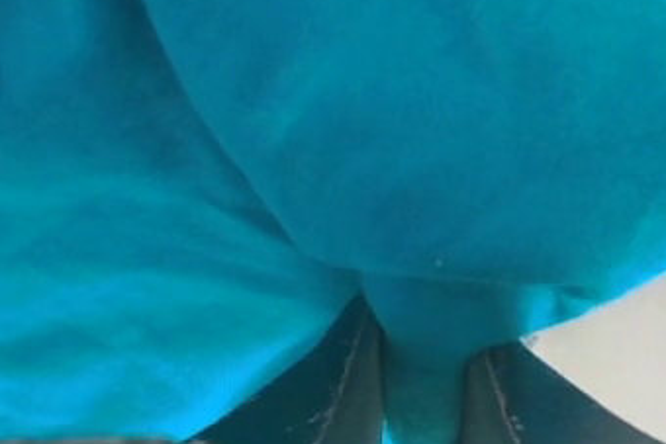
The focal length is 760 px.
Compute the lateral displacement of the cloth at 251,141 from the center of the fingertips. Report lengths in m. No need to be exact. 0.03 metres to the left
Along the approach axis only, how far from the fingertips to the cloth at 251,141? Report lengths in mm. 13 millimetres
